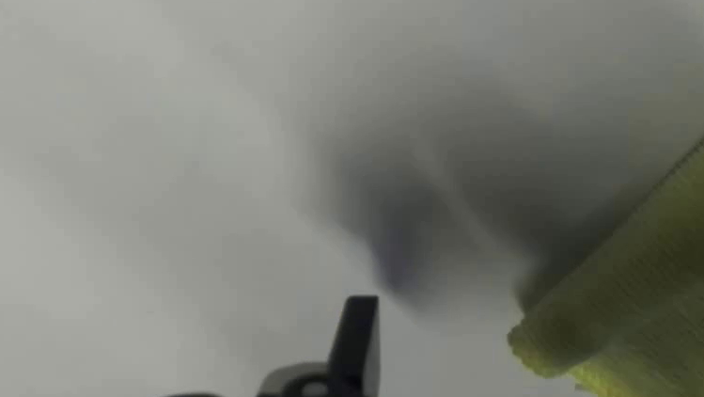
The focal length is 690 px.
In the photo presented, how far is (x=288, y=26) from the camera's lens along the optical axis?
0.16 metres

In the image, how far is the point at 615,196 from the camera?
0.527ft

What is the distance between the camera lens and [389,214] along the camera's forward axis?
17.2 cm

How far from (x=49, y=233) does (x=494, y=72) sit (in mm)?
121

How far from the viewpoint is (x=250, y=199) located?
17.7 centimetres

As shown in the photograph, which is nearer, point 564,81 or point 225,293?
point 564,81

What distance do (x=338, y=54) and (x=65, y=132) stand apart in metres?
0.07

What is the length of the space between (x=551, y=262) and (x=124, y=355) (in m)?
0.12

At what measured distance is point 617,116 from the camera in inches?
6.08

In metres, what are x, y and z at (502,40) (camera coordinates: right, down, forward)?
(0.034, -0.035, 0.154)

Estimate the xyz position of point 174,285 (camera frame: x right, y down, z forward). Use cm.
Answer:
(-4.6, 2.3, 18.9)

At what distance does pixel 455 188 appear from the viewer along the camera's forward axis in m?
0.17

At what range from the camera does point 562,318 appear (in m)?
0.16

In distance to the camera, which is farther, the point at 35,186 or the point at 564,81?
the point at 35,186

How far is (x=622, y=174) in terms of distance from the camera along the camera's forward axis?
15.9 centimetres

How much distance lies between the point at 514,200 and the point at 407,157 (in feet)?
0.09

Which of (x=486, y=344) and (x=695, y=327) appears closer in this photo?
(x=695, y=327)

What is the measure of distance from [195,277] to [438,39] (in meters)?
0.09

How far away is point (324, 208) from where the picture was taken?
174mm

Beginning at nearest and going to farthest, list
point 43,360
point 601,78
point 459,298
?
point 601,78, point 459,298, point 43,360

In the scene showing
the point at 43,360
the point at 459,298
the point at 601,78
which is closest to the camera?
the point at 601,78

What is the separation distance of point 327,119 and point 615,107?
67 millimetres

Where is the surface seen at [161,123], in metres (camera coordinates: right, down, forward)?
(-0.045, -0.018, 0.174)
